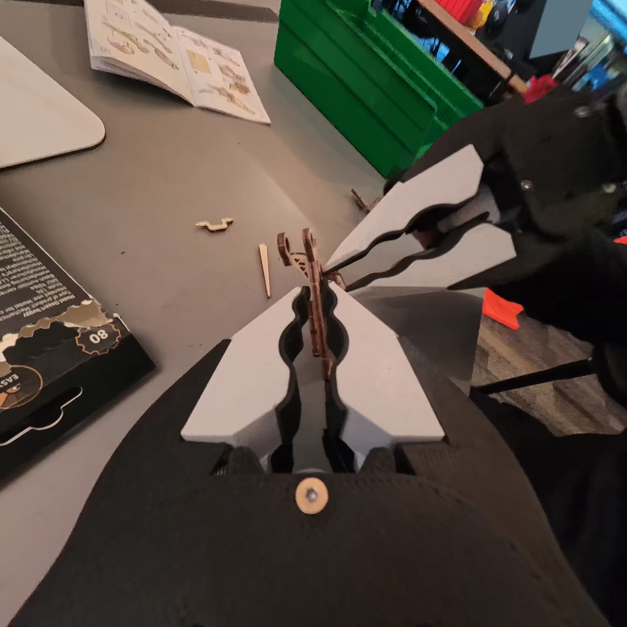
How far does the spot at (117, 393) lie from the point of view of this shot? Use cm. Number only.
14.0

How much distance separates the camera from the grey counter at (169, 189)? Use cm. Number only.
22.2

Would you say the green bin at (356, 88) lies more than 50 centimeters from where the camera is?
no

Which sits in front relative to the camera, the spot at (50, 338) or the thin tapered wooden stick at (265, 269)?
spot at (50, 338)

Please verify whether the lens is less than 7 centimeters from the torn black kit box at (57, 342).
no

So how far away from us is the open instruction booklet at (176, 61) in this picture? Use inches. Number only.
11.8

